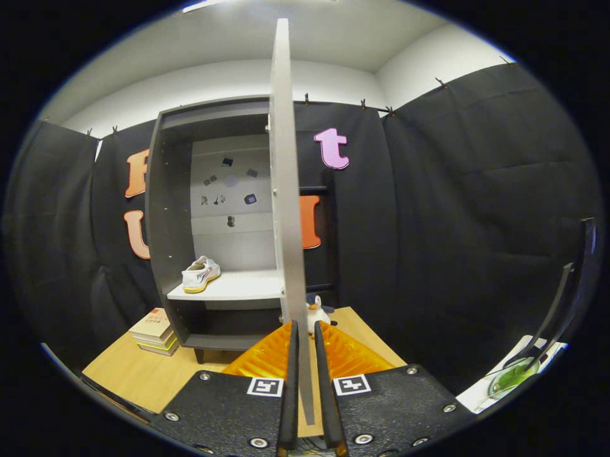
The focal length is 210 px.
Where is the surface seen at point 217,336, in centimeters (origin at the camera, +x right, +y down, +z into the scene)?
(-26.8, 38.1, 51.8)

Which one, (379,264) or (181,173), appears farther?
(379,264)

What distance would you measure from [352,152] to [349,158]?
43mm

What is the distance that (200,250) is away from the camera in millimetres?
731

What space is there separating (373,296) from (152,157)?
116.9cm

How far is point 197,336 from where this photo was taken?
0.50 m

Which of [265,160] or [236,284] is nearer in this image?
[236,284]

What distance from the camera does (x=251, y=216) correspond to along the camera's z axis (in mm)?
762

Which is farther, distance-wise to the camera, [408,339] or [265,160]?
[408,339]

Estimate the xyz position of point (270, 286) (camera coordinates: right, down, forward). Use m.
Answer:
(-0.096, 0.185, 0.553)

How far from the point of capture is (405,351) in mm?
908

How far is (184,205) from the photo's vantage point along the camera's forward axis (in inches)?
26.01

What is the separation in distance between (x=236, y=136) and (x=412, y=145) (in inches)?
33.78

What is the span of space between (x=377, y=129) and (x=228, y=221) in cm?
96.0

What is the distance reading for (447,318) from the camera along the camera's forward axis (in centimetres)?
70.9

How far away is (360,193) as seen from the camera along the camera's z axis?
100.1cm

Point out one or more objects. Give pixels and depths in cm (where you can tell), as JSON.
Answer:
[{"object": "white sneaker", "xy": [200, 274], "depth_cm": 51.3}, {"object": "open cabinet door", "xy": [284, 190]}, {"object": "shoe cabinet", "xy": [173, 222], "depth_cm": 56.3}]

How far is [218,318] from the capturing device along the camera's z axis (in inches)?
25.00
